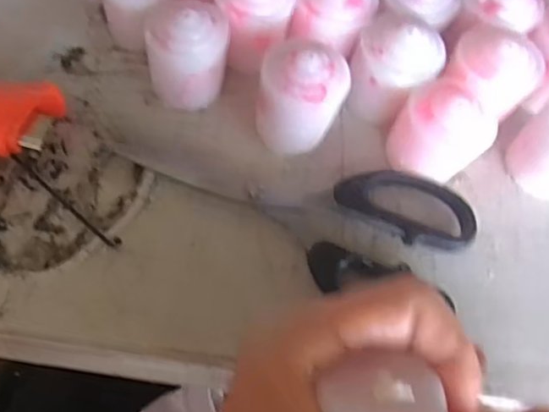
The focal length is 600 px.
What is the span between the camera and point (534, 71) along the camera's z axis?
28.6cm

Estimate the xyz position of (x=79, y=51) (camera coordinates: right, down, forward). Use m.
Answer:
(-0.103, -0.082, 0.302)

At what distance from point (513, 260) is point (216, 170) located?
0.140 m

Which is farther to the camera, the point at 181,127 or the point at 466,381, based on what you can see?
the point at 181,127

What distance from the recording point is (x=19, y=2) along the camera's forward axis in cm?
30.6

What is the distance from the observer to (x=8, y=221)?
0.254m

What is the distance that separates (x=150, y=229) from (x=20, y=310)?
0.064 m

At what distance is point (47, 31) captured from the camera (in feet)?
0.997

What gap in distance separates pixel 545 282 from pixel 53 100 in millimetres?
236

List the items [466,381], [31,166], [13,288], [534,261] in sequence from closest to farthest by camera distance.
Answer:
[466,381] → [13,288] → [31,166] → [534,261]

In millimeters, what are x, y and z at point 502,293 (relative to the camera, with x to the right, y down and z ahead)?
(99, 38, 281)

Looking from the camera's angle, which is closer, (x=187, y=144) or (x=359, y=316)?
(x=359, y=316)

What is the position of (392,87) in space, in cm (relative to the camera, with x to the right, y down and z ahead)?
(5.2, -5.3, 27.7)

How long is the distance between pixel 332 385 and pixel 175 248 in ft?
0.375

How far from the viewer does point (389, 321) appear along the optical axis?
0.175 m

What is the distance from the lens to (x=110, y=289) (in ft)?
0.808

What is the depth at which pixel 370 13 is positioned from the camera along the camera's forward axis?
29.0 centimetres

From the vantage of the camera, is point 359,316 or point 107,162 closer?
point 359,316

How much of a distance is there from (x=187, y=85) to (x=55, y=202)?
81mm

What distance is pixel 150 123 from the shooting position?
0.287 meters

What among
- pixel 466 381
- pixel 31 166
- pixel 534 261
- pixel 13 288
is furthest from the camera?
pixel 534 261

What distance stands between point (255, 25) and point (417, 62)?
75 mm

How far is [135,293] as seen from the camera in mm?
249
